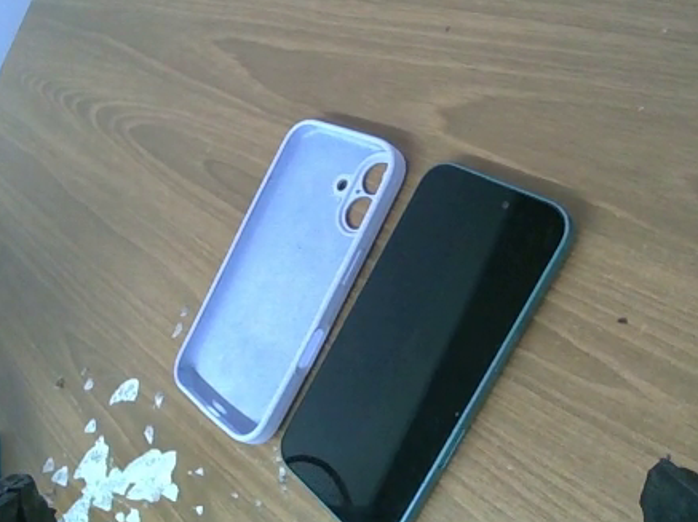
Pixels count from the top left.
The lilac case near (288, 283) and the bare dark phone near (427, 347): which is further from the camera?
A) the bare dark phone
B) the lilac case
B
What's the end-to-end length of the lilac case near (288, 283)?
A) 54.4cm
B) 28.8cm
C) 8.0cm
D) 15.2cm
D
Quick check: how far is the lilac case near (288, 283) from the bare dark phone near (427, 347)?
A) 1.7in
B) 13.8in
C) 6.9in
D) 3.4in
D
